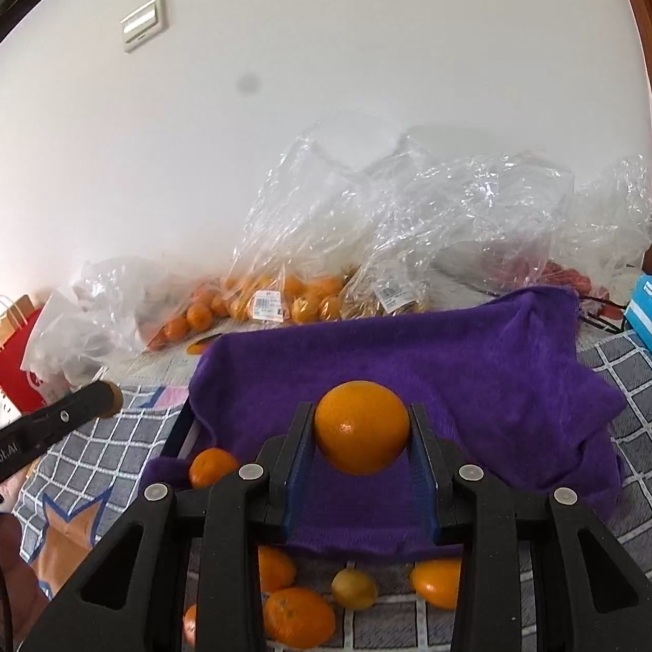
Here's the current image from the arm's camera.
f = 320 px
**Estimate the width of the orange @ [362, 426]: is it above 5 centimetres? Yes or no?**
no

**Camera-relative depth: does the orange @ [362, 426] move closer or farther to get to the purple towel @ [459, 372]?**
farther

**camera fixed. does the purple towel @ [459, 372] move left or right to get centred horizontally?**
left

